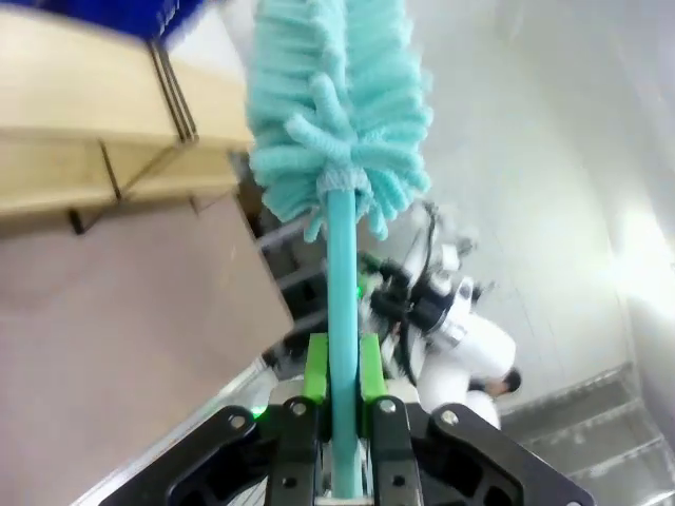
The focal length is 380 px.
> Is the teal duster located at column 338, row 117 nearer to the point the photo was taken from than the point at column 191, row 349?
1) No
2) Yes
2)
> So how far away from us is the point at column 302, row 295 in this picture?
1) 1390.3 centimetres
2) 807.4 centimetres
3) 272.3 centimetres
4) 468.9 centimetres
3)
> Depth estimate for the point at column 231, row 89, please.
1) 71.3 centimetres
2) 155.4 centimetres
1)
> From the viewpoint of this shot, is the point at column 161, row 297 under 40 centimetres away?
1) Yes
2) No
2)
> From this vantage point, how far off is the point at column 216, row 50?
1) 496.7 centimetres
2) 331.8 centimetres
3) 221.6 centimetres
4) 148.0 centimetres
4)
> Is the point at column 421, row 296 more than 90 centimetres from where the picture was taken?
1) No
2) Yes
1)
